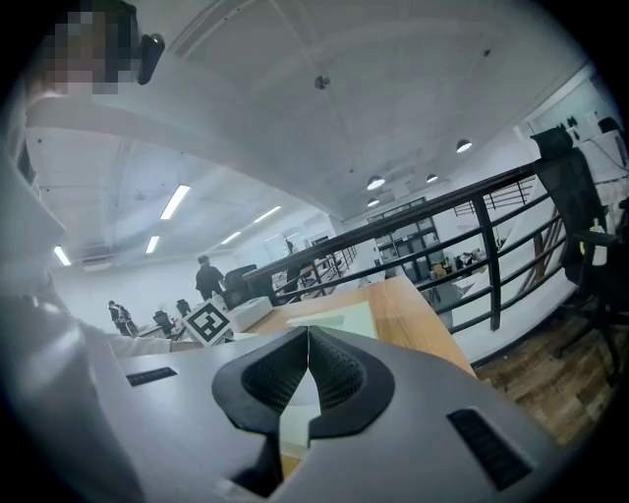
Prompt: Find the distance between point (x=315, y=120) and the camera. Tell me briefly.
Response: The camera sees point (x=315, y=120) at a depth of 2.22 m.

Prompt: Find the distance between point (x=403, y=137) and the camera. Tell me briefly.
Response: The camera sees point (x=403, y=137) at a depth of 3.10 m.

Prompt: Find the distance between point (x=314, y=214) and the camera. Tell me briefly.
Response: The camera sees point (x=314, y=214) at a depth of 5.39 m.

Prompt: Find the distance between point (x=307, y=231) and the camera. Tell me briefly.
Response: The camera sees point (x=307, y=231) at a depth of 5.27 m.

Prompt: Find the distance between point (x=392, y=287) and the camera. Tell me briefly.
Response: The camera sees point (x=392, y=287) at a depth of 0.51 m.

Prompt: Find the distance between point (x=198, y=189) and the camera. Tell me briefly.
Response: The camera sees point (x=198, y=189) at a depth of 2.78 m.

Prompt: Estimate the camera's range to point (x=324, y=125). Tell me briefly.
Response: Looking through the camera, point (x=324, y=125) is about 2.38 m away.

Prompt: What's the 3D distance point (x=315, y=120) to point (x=403, y=137)? Tell me briefly.
Response: Measured point to point, point (x=315, y=120) and point (x=403, y=137) are 2.69 m apart.

